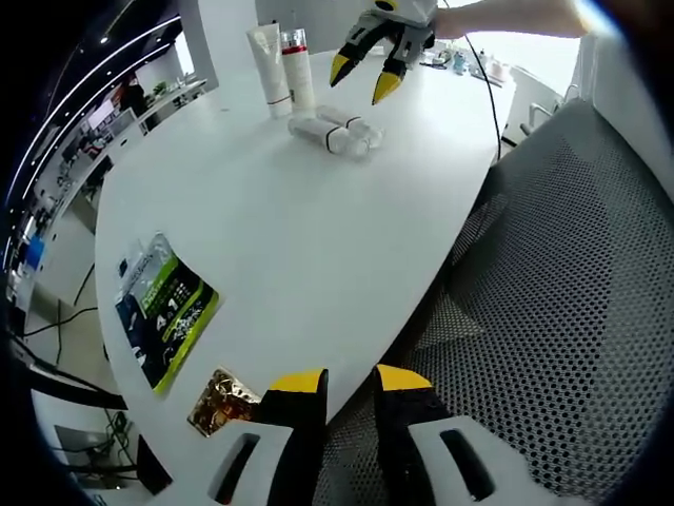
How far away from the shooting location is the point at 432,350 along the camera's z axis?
0.485 ft

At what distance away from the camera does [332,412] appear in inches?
4.69

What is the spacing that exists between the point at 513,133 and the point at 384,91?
2.253m

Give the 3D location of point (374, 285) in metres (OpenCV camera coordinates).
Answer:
(0.019, 0.014, 0.159)

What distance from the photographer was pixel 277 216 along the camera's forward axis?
0.644 ft

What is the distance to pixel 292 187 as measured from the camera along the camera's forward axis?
0.705 ft

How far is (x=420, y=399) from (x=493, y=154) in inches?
13.04

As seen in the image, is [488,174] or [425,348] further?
[488,174]

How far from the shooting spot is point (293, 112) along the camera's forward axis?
32.2 centimetres

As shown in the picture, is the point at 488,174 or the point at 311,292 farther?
the point at 488,174

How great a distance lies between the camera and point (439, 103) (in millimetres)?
336

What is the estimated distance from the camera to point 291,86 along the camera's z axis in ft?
0.940

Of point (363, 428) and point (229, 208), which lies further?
point (229, 208)

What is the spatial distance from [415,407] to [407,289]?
0.097m

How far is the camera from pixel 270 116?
12.73 inches

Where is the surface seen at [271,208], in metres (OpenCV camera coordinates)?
(-0.074, -0.056, 0.202)

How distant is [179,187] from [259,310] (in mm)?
254
